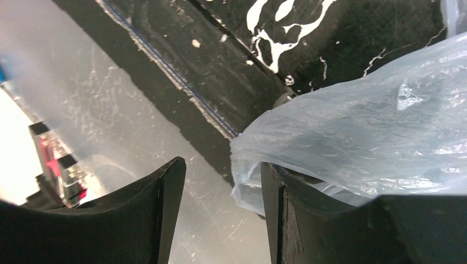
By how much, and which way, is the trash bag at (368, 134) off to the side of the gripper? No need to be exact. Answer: Right 0.08 meters.
